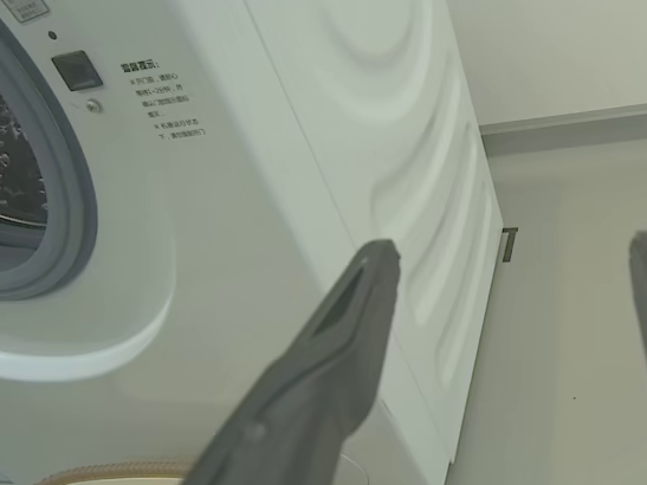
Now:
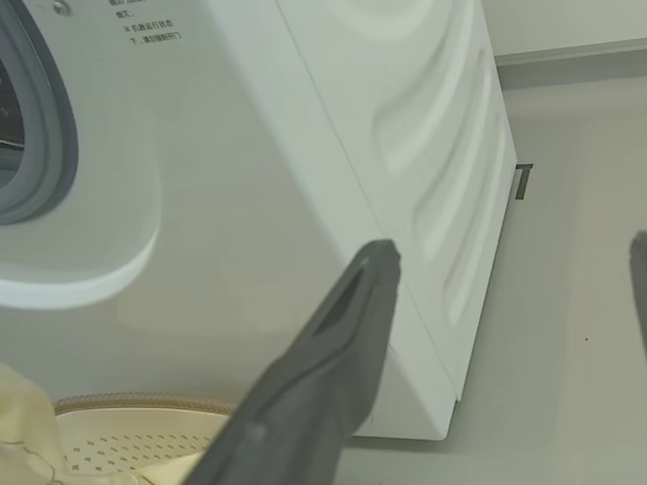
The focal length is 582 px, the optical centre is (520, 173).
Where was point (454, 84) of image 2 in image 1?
[443, 157]
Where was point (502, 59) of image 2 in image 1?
[485, 129]
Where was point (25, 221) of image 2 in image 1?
[40, 296]
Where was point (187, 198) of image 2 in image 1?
[200, 272]
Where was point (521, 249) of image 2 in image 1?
[508, 311]
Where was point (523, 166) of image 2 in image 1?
[509, 229]
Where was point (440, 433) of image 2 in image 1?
out of view
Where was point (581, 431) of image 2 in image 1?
out of view
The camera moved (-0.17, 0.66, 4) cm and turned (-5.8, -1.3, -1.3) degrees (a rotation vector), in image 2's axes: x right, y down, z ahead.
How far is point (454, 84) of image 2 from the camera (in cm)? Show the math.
Same point in image 1: (443, 157)
Lens distortion: small
Corrected for the turn = (443, 157) rotated by (5.8, 1.3, 1.3) degrees = (457, 96)
Disparity in y = 96 - 84 = 12 px
Pixels from centre = 96 - 173 = -77 px
Depth = (focal length · move down - pixels from centre · move ahead) / disparity = (582 · 0.66 - (-77) · 4) / 12 = (384.12 - (-308)) / 12 = 692.12 / 12 = 57.7 cm
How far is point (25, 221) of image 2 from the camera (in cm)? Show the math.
Same point in image 1: (40, 296)
Lens distortion: too large to triangulate
Estimated depth ≈ 42.5 cm
